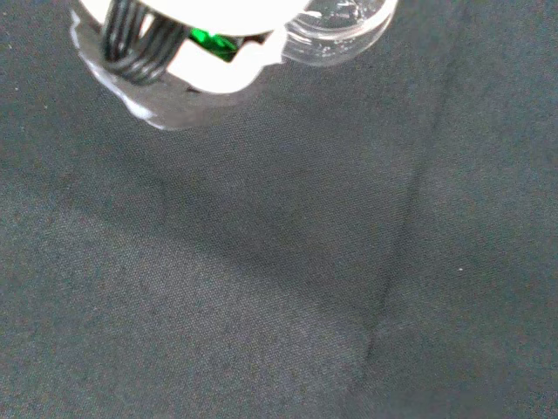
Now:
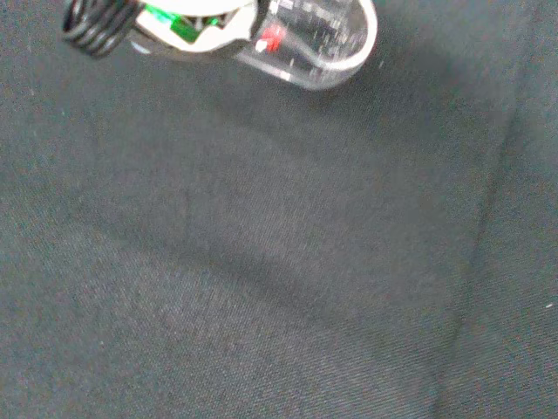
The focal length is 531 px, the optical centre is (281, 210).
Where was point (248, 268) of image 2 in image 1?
[216, 244]
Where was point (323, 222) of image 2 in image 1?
[279, 203]
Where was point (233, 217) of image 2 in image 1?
[203, 200]
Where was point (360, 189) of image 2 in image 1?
[311, 174]
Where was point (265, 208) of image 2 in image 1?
[230, 192]
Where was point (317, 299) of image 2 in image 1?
[275, 269]
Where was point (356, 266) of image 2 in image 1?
[307, 240]
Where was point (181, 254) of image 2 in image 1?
[160, 233]
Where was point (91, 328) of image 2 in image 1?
[85, 298]
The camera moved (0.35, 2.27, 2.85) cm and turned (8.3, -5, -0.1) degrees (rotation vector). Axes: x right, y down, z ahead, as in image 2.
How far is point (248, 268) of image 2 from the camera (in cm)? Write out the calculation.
Same point in image 1: (216, 244)
Lens distortion: small
Corrected for the turn = (216, 244) rotated by (-8.3, 5, 0.1) degrees = (262, 322)
Disparity in y = 322 − 268 = 54 px
Pixels from centre = 322 − 210 = 112 px
Depth = (focal length × move down − pixels from centre × move ahead) / disparity = (531 × 2.27 − 112 × 2.85) / 54 = (1205.37 − 319.2) / 54 = 886.17 / 54 = 16.4 cm
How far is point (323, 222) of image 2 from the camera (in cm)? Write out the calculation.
Same point in image 1: (279, 203)
Lens distortion: small
Corrected for the turn = (279, 203) rotated by (-8.3, 5, 0.1) degrees = (326, 281)
Disparity in y = 281 − 222 = 59 px
Pixels from centre = 281 − 210 = 71 px
Depth = (focal length × move down − pixels from centre × move ahead) / disparity = (531 × 2.27 − 71 × 2.85) / 59 = (1205.37 − 202.35) / 59 = 1003.02 / 59 = 17.0 cm
